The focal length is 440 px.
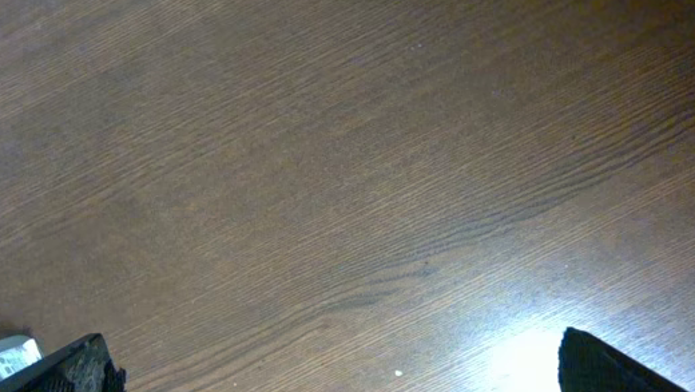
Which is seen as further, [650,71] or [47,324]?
[650,71]

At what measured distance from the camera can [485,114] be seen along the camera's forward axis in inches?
14.56

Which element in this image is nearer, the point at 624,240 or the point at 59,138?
the point at 59,138

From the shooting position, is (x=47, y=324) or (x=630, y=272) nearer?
(x=47, y=324)

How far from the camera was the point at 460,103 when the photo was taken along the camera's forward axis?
0.369 meters

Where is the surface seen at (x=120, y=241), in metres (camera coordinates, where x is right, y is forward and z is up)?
(-0.186, 0.343, -0.037)

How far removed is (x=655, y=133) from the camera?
37.8 cm

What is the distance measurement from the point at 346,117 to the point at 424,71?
2.99 inches

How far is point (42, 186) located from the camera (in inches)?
13.45

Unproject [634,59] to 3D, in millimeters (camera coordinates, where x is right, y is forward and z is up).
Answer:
(241, 381, 115)

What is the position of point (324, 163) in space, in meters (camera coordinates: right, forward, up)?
(-0.020, 0.358, 0.026)

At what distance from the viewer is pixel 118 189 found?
34.6 cm

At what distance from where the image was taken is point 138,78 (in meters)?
0.353

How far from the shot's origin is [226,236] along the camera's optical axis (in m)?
0.349

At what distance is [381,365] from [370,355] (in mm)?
12

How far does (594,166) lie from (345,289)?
0.755 ft

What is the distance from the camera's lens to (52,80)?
0.348 meters

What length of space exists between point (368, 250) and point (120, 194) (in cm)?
20.9

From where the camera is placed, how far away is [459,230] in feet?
1.186

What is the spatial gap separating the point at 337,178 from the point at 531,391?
0.762ft

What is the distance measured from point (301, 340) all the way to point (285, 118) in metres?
0.182
